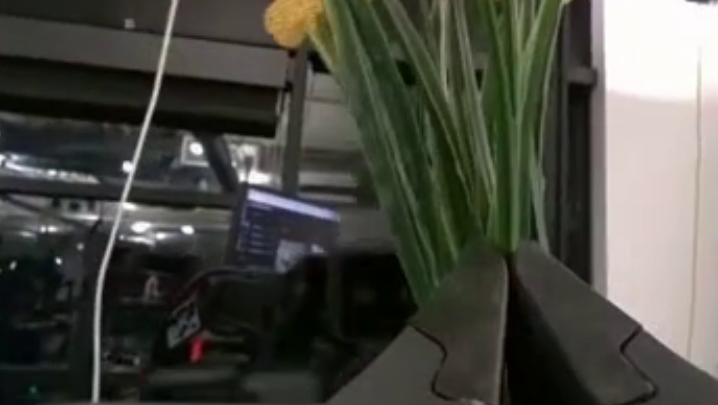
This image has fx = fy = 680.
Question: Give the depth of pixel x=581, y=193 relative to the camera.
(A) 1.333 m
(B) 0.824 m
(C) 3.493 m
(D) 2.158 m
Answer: (C) 3.493 m

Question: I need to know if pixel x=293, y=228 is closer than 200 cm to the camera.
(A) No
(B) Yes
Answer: (B) Yes

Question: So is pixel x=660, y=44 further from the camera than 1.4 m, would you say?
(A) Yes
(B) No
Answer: (A) Yes

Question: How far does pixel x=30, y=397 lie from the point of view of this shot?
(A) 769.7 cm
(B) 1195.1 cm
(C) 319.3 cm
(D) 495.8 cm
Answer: (C) 319.3 cm

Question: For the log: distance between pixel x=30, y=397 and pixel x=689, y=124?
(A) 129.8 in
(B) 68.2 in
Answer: (A) 129.8 in

